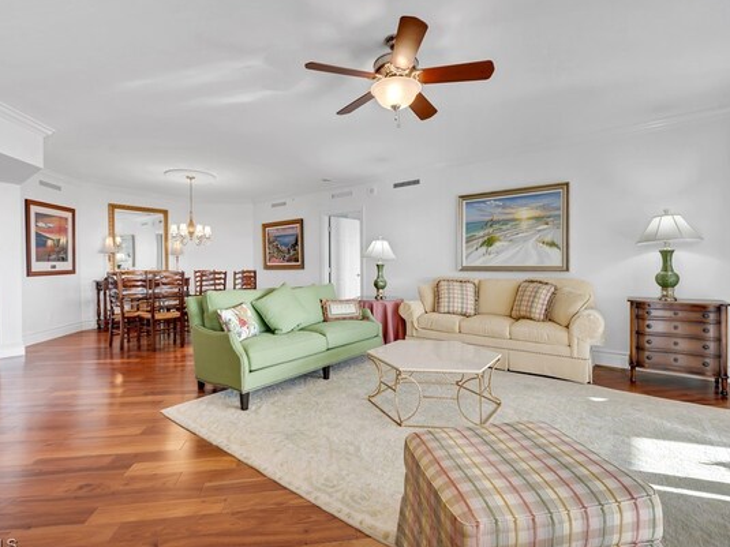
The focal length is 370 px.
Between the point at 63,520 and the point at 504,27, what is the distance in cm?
344

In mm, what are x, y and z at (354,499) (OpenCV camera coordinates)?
(-54, 1087, 1761)

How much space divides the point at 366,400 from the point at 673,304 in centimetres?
290

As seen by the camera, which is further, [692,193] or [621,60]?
[692,193]

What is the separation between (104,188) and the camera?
6.40m

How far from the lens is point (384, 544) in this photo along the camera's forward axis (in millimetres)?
1498

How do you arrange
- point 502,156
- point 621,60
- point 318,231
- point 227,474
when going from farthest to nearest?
point 318,231 → point 502,156 → point 621,60 → point 227,474

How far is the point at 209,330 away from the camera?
3089 millimetres

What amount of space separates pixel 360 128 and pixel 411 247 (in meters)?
2.28

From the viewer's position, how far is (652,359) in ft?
11.4

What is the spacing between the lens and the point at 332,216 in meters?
6.91

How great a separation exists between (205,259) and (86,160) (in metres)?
3.24

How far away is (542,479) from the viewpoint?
3.83 feet

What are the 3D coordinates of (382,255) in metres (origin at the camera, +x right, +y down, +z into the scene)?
(0.26, -0.26, 5.35)

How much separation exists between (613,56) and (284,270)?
6.32m

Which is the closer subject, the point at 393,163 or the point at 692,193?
the point at 692,193

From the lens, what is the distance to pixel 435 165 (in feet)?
17.5

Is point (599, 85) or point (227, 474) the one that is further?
point (599, 85)

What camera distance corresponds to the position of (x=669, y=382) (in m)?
3.52

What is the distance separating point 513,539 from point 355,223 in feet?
21.6

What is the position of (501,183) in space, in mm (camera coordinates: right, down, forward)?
(1782, -1182, 4799)

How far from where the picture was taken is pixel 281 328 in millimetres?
3413

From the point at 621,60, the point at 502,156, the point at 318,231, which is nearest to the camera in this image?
the point at 621,60
